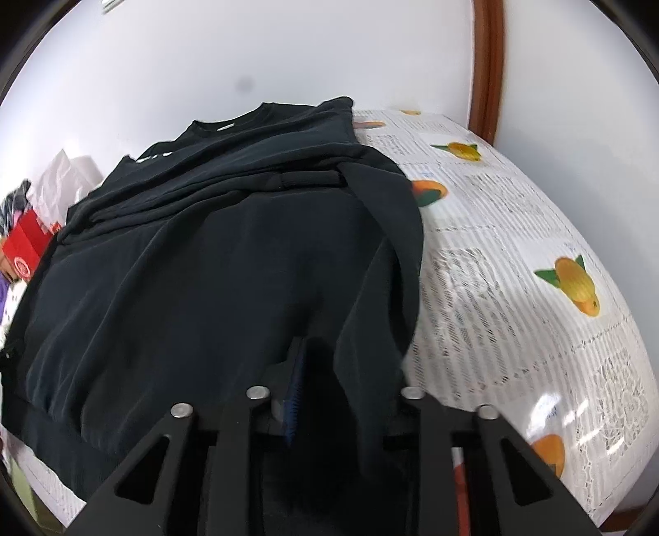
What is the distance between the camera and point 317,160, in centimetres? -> 21.2
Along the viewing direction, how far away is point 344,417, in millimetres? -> 106
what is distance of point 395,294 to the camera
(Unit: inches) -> 5.0
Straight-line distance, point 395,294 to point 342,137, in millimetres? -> 202
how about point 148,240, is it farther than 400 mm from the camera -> no
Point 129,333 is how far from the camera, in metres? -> 0.132
